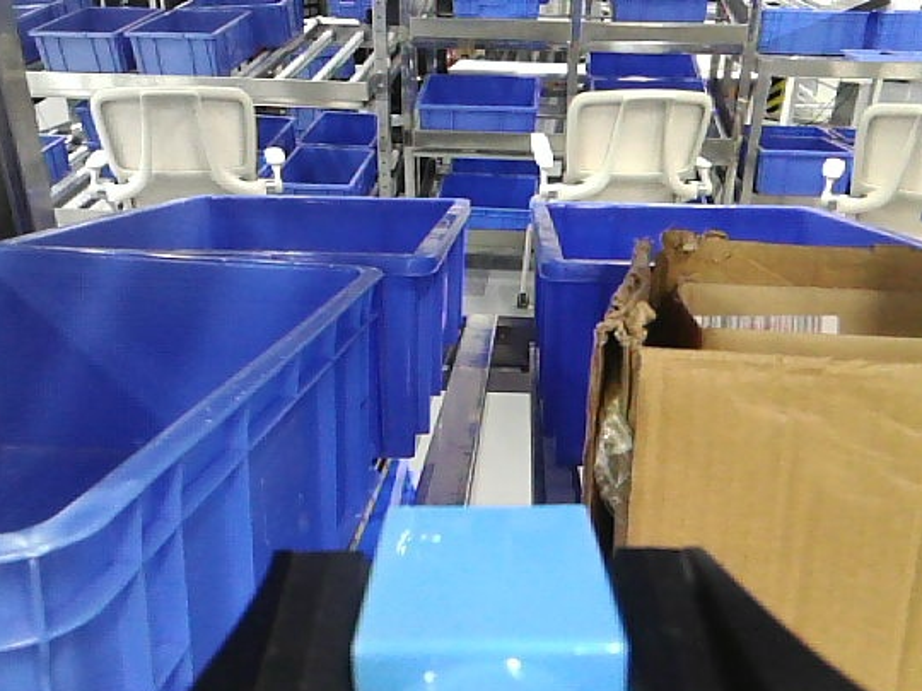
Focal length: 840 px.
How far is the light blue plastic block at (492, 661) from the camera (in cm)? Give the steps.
True size ≈ 2.8 cm
Opposite edges: (354, 661), (625, 661)
Size in pixels = 625 − 354 = 271 px
Depth = focal length × true size / size in pixels = 840 × 2.8 / 271 = 8.7 cm
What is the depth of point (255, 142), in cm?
211.6
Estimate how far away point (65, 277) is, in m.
0.615
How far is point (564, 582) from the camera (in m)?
0.096
